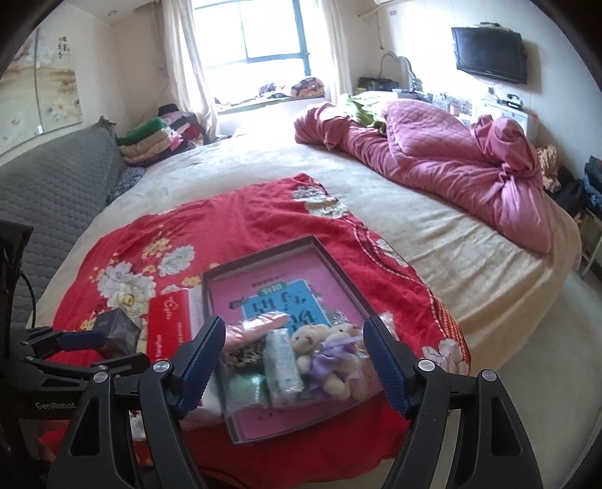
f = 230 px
nearer the camera, the surface at (260, 139) or the surface at (280, 165):
the surface at (280, 165)
lens-to-surface at (425, 334) distance:
28.1 cm
larger camera distance the surface at (177, 183) or the surface at (273, 403):
the surface at (177, 183)
nearer to lens (the surface at (133, 106) / the surface at (133, 135)):
the surface at (133, 135)
